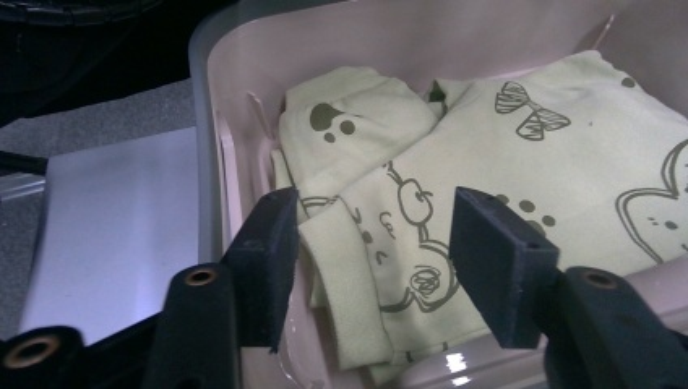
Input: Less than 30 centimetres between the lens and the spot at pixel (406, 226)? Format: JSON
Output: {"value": true}
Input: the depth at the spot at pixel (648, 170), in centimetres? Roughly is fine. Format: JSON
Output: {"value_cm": 18}
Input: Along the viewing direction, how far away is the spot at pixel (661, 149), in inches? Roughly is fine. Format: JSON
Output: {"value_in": 7}
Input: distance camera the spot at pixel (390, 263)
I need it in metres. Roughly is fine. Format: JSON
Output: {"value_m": 0.15}
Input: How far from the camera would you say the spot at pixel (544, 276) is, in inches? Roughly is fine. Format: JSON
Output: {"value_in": 3}
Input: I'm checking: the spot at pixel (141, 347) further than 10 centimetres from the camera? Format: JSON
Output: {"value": false}
